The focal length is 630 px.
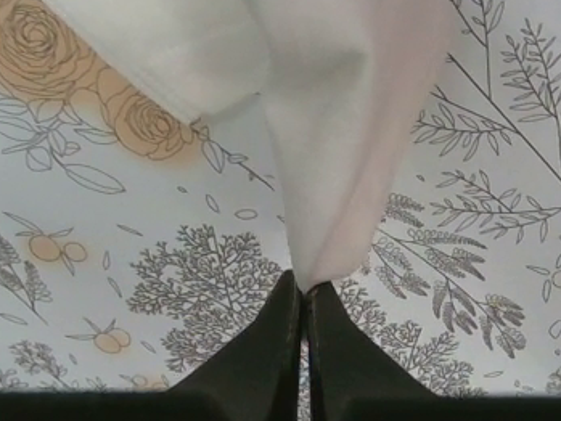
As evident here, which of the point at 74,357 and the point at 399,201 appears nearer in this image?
the point at 399,201

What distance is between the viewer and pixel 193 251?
22.8 cm

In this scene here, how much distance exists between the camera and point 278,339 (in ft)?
0.33

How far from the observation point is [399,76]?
0.550 ft

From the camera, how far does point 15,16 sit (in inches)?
7.40

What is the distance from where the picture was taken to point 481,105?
194 mm

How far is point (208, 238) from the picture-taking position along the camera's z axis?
0.737 feet

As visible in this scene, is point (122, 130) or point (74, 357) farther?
point (74, 357)

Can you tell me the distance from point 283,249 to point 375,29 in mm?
94

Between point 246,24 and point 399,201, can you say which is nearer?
point 246,24

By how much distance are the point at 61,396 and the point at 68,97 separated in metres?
0.18

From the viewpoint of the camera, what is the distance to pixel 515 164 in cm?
20.3

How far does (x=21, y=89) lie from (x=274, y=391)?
0.515 feet

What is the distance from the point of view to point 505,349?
0.800ft

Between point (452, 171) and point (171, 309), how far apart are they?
0.12 m

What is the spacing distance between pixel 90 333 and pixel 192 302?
44mm

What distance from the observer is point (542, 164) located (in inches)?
7.98

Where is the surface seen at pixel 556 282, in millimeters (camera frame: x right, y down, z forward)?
(101, 26, 226)

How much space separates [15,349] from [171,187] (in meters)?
0.10

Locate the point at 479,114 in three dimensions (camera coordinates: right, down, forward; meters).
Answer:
(0.063, -0.030, 0.195)

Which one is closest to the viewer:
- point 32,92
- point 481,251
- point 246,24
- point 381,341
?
point 246,24

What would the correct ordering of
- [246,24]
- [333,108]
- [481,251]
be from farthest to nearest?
[481,251]
[246,24]
[333,108]

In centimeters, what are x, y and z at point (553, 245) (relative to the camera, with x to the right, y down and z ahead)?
(9.7, 1.2, 21.8)
